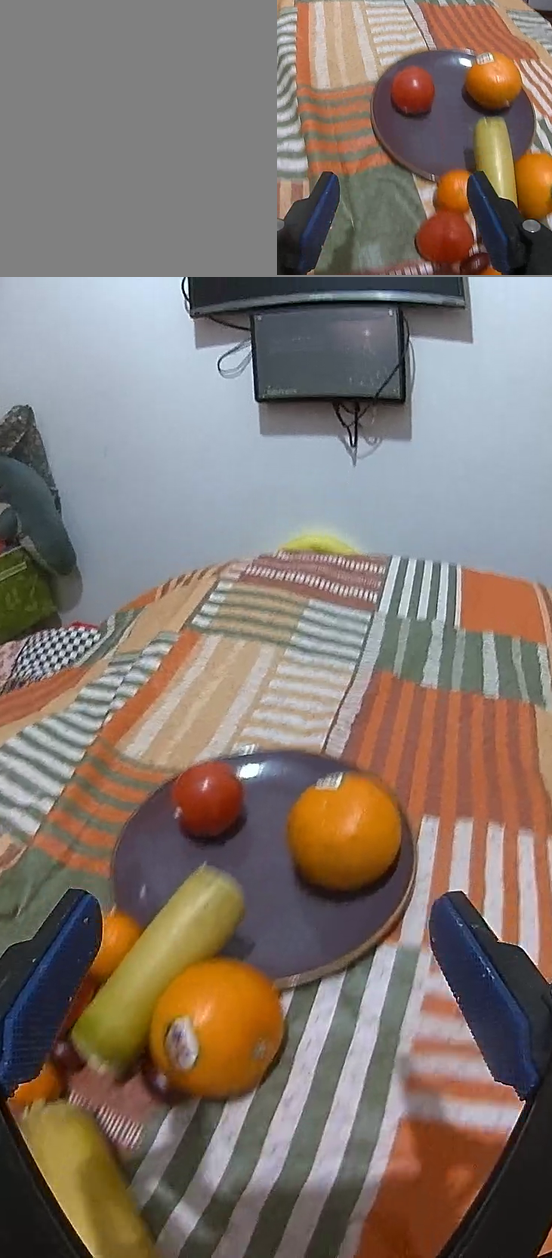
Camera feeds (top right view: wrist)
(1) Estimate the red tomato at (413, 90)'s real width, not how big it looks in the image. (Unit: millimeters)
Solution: 47
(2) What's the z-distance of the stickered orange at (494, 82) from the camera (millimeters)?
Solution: 263
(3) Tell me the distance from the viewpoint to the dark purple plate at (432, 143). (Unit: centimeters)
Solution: 26.2
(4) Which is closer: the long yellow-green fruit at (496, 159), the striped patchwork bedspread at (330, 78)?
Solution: long yellow-green fruit
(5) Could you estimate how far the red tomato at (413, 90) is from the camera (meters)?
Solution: 0.260
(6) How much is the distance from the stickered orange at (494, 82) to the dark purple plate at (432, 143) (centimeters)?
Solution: 9.5
